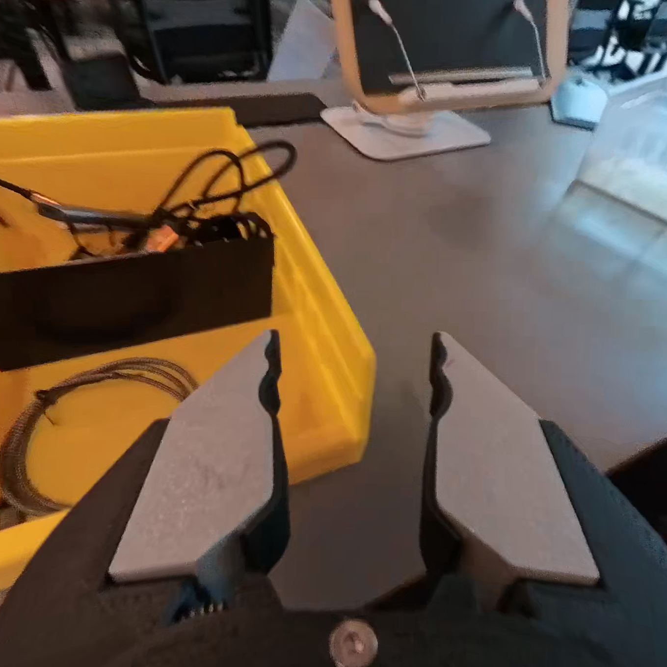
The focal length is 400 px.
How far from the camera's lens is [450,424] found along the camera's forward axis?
88mm

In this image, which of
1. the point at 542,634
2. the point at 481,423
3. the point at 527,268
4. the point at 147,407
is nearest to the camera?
the point at 542,634

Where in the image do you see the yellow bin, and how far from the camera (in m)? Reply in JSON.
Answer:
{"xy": [325, 306], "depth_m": 0.223}

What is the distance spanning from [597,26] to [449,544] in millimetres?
3483

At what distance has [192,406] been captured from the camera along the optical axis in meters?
0.097

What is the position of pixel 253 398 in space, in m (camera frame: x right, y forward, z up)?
(-0.019, 0.098, -0.017)

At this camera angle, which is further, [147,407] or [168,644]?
[147,407]

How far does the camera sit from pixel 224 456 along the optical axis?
0.268ft

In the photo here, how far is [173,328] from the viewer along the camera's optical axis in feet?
0.995

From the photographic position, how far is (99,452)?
24.4cm

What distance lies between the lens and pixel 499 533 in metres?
0.063

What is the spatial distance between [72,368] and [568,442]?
1.014ft

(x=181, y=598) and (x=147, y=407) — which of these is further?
(x=147, y=407)

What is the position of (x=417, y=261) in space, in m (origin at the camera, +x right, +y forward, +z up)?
(0.086, 0.401, 0.069)

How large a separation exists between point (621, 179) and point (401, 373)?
44.5 centimetres

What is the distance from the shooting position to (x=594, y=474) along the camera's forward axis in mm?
73

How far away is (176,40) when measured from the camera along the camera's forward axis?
5.501ft
